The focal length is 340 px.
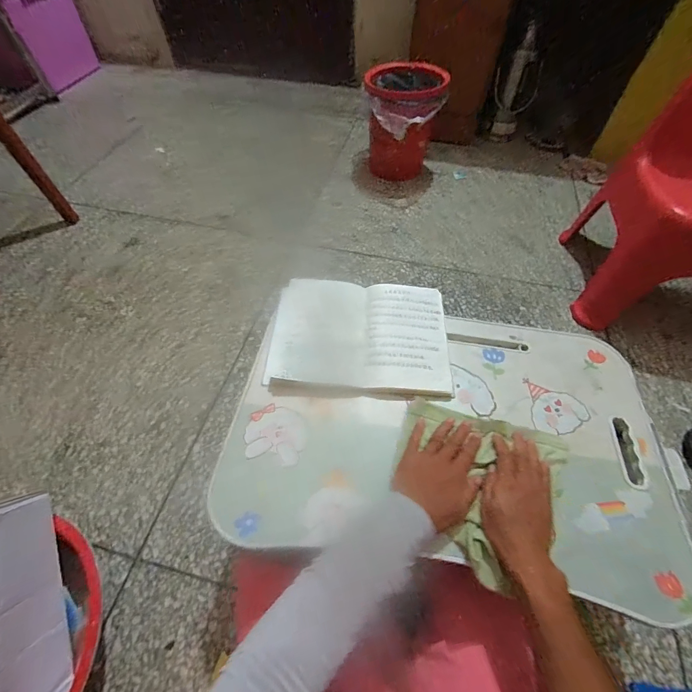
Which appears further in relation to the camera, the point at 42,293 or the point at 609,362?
the point at 42,293

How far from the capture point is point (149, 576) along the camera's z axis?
575mm

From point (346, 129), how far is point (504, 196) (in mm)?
639

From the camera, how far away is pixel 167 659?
1.696 ft

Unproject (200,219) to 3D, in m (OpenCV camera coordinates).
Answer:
(-0.446, -0.389, 1.047)

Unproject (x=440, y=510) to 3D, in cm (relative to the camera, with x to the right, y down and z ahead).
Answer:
(11.6, 20.2, 41.8)

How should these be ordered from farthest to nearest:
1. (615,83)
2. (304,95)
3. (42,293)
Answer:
(304,95)
(615,83)
(42,293)

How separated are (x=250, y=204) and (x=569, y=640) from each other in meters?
1.210

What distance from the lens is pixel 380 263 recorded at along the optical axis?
0.996 m

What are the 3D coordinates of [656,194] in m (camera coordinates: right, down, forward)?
(0.671, -0.329, 0.736)

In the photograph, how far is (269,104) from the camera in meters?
1.408

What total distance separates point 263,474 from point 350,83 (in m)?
1.620

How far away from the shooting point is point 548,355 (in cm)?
55.0

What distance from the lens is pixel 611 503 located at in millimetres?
430

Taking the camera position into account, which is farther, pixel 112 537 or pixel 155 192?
pixel 155 192

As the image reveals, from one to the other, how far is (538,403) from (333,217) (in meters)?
0.837

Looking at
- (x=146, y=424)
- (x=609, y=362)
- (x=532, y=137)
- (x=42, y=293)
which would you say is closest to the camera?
(x=609, y=362)

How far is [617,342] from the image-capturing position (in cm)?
83.0

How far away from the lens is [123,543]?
60.2 cm

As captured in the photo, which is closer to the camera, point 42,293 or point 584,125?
point 42,293

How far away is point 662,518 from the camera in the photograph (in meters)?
0.420

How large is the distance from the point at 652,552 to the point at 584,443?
13.2cm

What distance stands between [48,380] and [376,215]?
3.176ft
